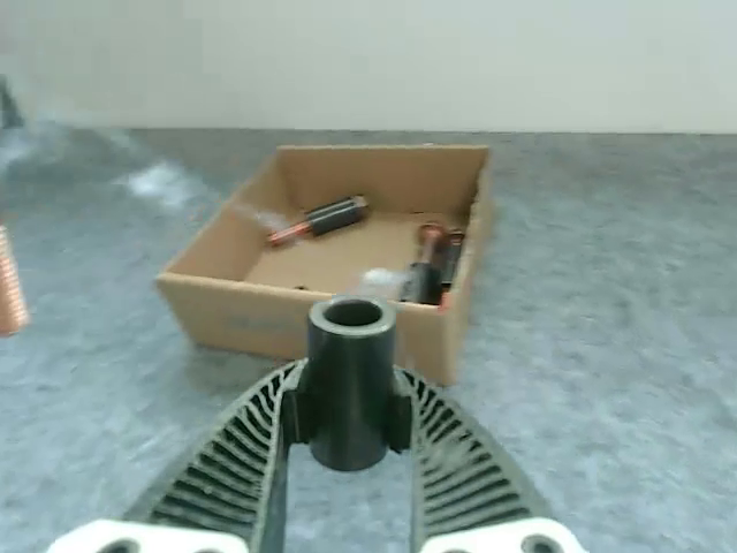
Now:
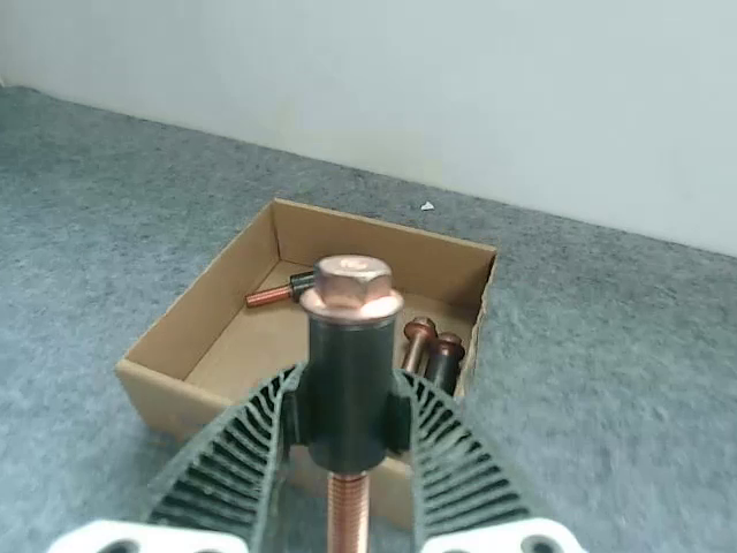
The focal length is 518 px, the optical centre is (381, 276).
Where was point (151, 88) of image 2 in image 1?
[165, 96]
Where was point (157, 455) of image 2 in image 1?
[204, 366]
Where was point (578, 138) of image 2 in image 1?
[559, 49]
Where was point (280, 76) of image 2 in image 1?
[277, 56]
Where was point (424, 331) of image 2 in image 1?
[435, 231]
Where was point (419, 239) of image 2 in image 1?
[418, 152]
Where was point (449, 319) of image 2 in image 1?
[459, 227]
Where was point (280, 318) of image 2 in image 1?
[302, 250]
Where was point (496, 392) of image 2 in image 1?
[510, 274]
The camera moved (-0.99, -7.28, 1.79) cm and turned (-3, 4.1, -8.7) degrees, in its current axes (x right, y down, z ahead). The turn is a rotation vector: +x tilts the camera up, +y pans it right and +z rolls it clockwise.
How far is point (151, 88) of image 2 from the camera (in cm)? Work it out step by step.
Same point in image 1: (165, 96)
Lens distortion: small
Corrected for the turn = (165, 96) rotated by (3, -4.1, 8.7) degrees = (149, 23)
Parallax in y = 23 - 88 = -65 px
Pixels from centre = 23 - 276 = -253 px
Depth = (focal length * move down - pixels from centre * move ahead) / parallax = (518 * (-7.28) - (-253) * 1.79) / (-65) = (-3771.04 - (-452.87)) / (-65) = -3318.17 / (-65) = 51.0 cm
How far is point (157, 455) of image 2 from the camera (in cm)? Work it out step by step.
Same point in image 1: (204, 366)
Lens distortion: small
Corrected for the turn = (204, 366) rotated by (3, -4.1, 8.7) degrees = (153, 309)
Parallax in y = 309 - 455 = -146 px
Pixels from centre = 309 - 276 = 33 px
Depth = (focal length * move down - pixels from centre * move ahead) / parallax = (518 * (-7.28) - 33 * 1.79) / (-146) = (-3771.04 - 59.07) / (-146) = -3830.11 / (-146) = 26.2 cm
